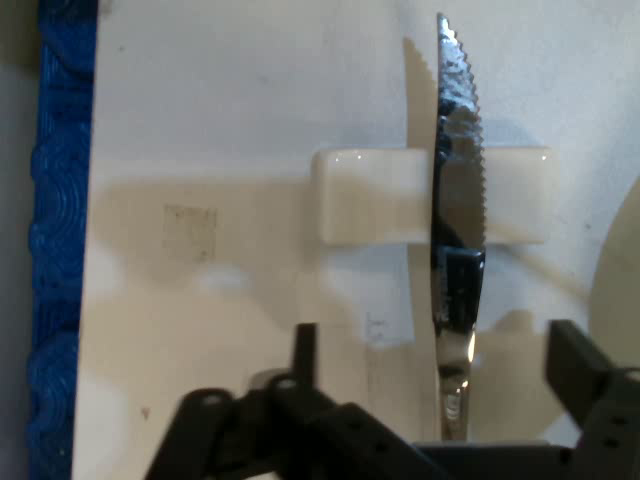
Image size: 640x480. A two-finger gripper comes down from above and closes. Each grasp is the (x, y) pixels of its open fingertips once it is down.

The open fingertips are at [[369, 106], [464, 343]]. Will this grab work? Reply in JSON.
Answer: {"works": false, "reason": "finger_hits_object"}

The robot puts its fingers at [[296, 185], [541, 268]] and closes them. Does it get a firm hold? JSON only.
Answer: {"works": true}

